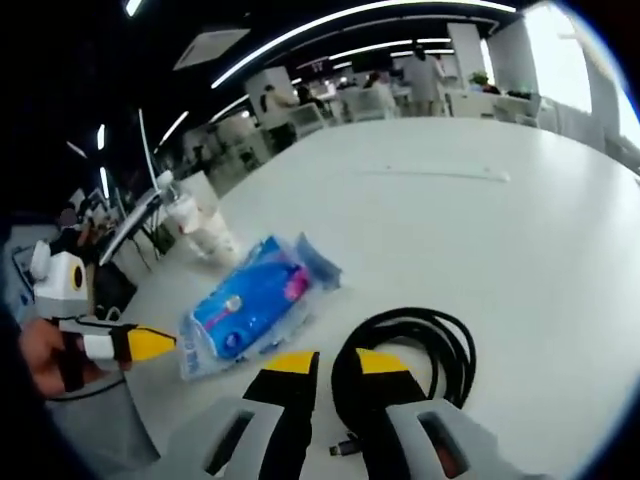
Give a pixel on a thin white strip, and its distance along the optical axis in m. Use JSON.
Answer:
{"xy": [440, 172], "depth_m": 0.327}

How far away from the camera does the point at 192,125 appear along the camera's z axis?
311.8 cm

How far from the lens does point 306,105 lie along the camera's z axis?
7.457ft

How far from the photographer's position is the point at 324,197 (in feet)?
1.217

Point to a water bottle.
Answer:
(178, 212)

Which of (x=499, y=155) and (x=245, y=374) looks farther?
(x=499, y=155)

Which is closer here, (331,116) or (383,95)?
(383,95)

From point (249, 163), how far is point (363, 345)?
4150mm

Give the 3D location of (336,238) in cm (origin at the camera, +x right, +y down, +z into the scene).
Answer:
(0.8, -1.4, 27.4)

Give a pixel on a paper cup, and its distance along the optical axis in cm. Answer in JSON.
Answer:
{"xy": [212, 238], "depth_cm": 27.2}

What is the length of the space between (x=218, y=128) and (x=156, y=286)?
443.3 cm

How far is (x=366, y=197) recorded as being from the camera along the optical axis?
1.082 ft

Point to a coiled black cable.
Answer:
[423, 342]

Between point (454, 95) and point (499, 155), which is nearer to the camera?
point (499, 155)

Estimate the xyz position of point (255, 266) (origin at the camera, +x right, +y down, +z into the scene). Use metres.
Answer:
(-0.084, 0.019, 0.227)

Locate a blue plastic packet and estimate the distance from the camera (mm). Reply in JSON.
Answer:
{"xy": [250, 300], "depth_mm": 211}

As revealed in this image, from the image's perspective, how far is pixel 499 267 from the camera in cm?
16.3

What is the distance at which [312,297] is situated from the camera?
0.654 ft

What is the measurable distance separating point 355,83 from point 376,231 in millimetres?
3242

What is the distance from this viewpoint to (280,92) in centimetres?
240.2

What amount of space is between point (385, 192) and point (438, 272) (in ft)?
0.582

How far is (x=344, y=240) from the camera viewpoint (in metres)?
0.266
